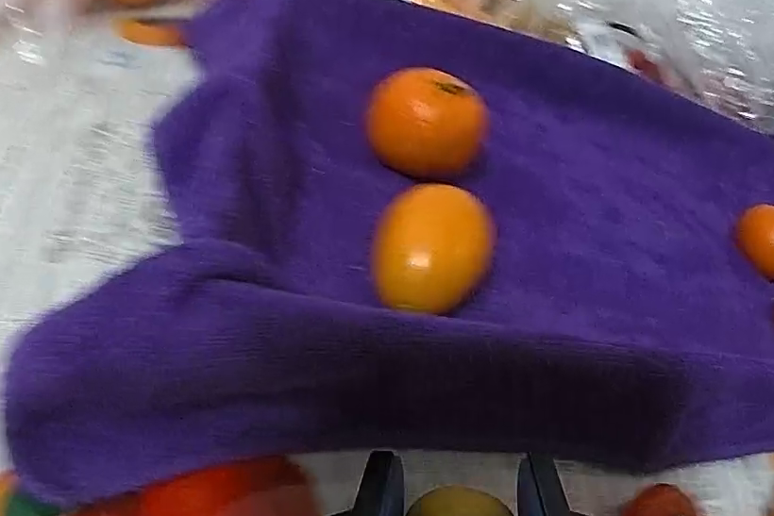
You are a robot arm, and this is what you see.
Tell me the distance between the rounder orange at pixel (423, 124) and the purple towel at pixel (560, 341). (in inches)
4 inches

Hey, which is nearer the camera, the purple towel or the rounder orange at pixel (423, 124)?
the purple towel

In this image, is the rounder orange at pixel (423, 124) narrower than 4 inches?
yes

